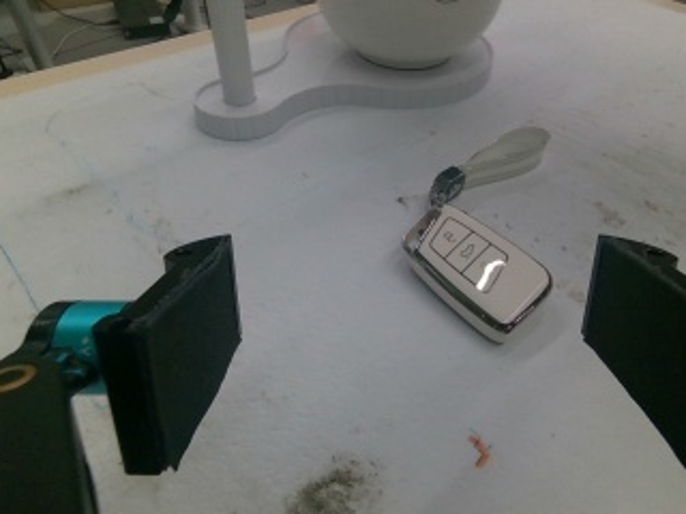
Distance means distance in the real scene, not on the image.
distance the spot at pixel (262, 440) to the spot at pixel (631, 65)	430mm.
sensor-to-spot at pixel (129, 225) distance	240mm.
which farther the spot at pixel (206, 363) or the spot at pixel (335, 101)	The spot at pixel (335, 101).
the spot at pixel (631, 65) rearward offset from the spot at pixel (382, 58)	64mm.
estimated depth of the spot at pixel (562, 142)	302mm.
